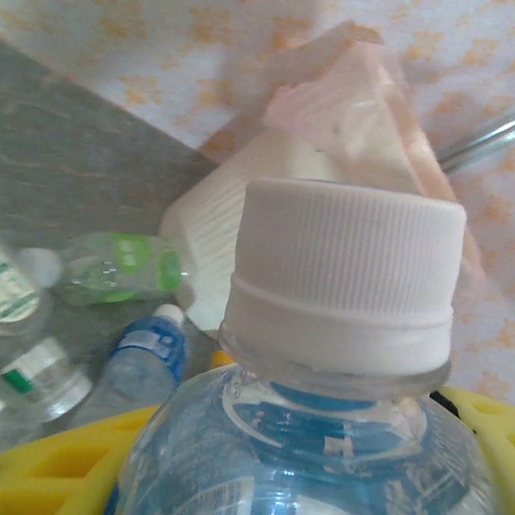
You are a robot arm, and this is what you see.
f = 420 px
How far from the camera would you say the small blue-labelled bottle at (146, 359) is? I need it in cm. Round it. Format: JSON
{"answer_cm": 35}
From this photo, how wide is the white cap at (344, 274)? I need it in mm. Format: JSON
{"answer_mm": 35}
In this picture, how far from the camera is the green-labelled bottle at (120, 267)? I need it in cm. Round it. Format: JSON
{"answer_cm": 37}
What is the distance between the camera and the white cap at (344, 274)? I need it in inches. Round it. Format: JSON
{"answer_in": 2}
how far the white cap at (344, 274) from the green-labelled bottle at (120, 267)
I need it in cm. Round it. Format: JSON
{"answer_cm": 35}
